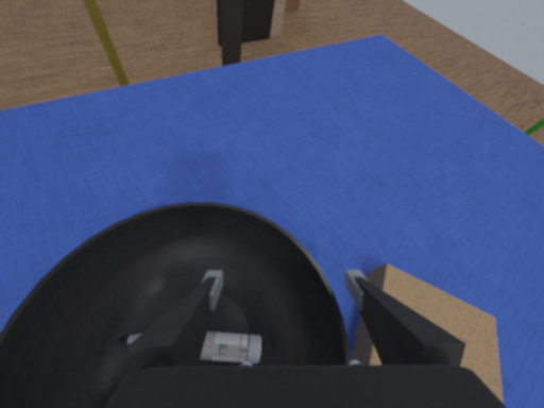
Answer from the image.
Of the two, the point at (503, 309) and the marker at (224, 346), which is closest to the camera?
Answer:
The marker at (224, 346).
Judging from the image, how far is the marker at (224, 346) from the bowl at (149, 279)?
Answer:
75 millimeters.
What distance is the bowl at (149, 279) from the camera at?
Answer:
169 millimeters.
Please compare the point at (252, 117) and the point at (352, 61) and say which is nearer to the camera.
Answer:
The point at (252, 117).
